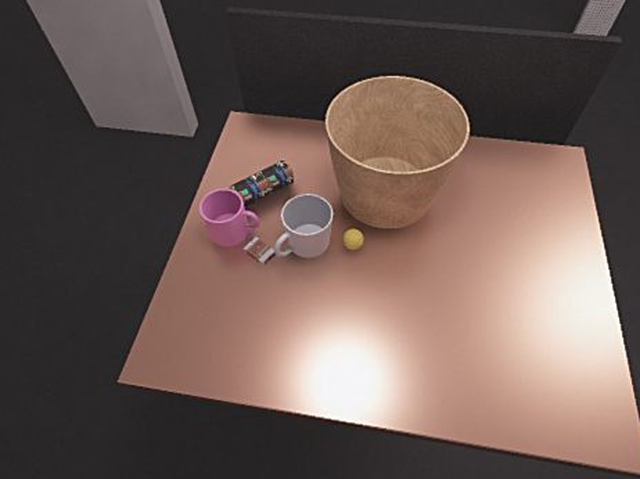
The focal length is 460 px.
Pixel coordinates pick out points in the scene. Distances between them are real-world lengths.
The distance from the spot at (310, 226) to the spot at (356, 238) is 4.3 in.
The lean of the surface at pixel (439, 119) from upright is 8 degrees.
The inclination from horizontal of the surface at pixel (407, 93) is 84 degrees.
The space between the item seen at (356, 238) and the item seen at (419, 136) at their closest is 1.3 in.
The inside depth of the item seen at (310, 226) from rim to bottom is 3.3 in.
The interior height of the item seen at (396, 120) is 7.4 in.
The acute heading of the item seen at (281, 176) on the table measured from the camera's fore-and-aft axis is 58 degrees.
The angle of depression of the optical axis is 56 degrees.
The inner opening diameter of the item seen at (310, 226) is 3.5 in.
